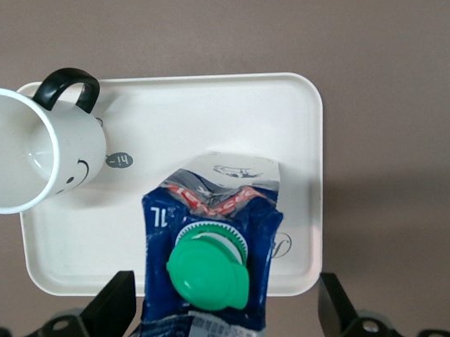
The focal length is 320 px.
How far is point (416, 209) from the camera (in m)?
0.320
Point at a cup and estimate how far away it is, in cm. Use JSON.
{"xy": [44, 146], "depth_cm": 31.8}
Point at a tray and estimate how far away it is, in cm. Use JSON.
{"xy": [83, 236], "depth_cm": 34.0}
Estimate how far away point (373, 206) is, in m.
0.322
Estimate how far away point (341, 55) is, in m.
0.306
